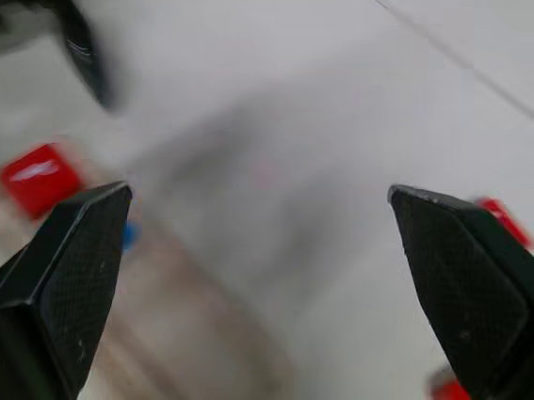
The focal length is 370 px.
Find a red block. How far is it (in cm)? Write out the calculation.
Location: (39, 179)
Edge pixels: (13, 197), (66, 162)
Apparent span = √((66 − 13)² + (197 − 162)²) = 64 px
Physical span ≈ 2.9 cm
Distance from the camera = focal length × physical span ÷ apparent span = 370 × 2.9 ÷ 64 = 16.8 cm
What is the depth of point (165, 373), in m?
0.152
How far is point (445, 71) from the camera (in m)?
0.278
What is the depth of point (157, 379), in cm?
15.1
